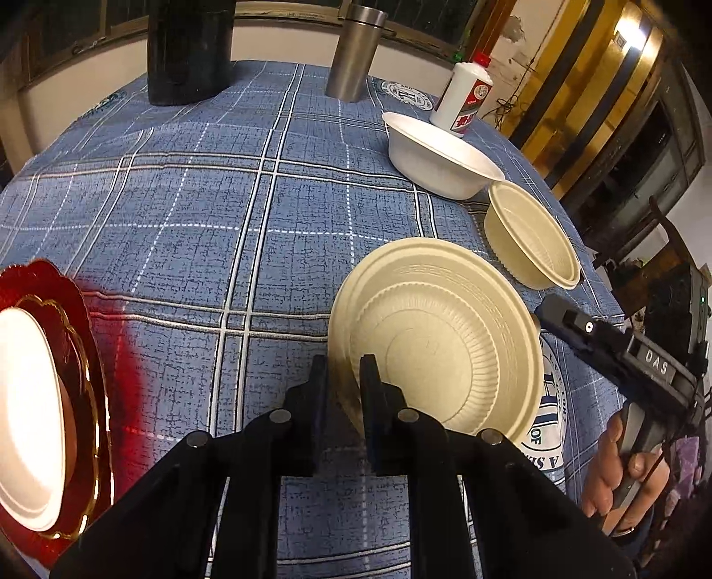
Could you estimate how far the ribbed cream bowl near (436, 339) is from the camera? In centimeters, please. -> Around 16.5 centimeters.
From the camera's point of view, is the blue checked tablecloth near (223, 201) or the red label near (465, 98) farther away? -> The farther one is the red label.
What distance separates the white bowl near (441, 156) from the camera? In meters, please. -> The depth is 0.210 meters.
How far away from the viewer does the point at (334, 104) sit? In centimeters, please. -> Maybe 34.9 centimeters.
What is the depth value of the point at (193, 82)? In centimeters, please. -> 26.6 centimeters from the camera.
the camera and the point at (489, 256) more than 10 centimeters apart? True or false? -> true
